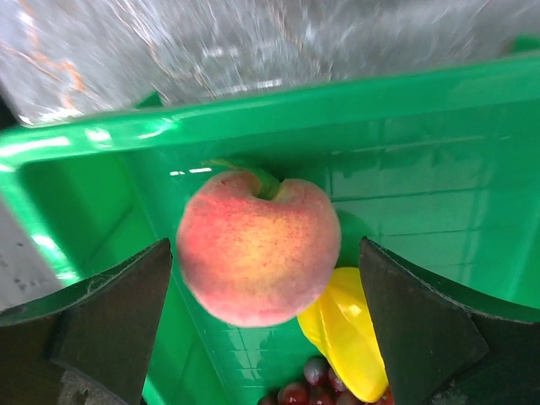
Question: the depth at the green tray located at (438, 160)? Tell me briefly.
Answer: I'd say 6.4 inches.

Question: how far left-right is the green tray located at (438, 160) relative to the hand
Tell me briefly.
Answer: Maybe 3.4 inches right.

Question: Say whether the peach located at (253, 245) is less than 0.5 inches from the pincer tips. Write 1 for yes and 0 for no.
Answer: 0

